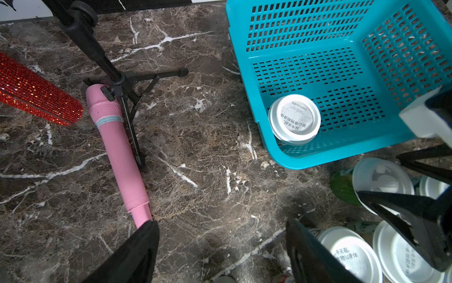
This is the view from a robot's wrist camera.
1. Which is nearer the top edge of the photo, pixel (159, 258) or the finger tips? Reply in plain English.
The finger tips are closer to the top edge than pixel (159, 258).
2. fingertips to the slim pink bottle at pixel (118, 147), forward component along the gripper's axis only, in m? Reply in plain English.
Moving straight along its axis, the tool tip reaches the level of the slim pink bottle at pixel (118, 147) after 0.149m.
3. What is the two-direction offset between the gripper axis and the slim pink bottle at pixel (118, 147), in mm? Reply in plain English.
Aligning the claw with the slim pink bottle at pixel (118, 147) in the tool frame takes 159mm left and 34mm down.
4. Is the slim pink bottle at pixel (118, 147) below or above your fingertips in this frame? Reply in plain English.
The slim pink bottle at pixel (118, 147) appears above the fingertips in the frame.
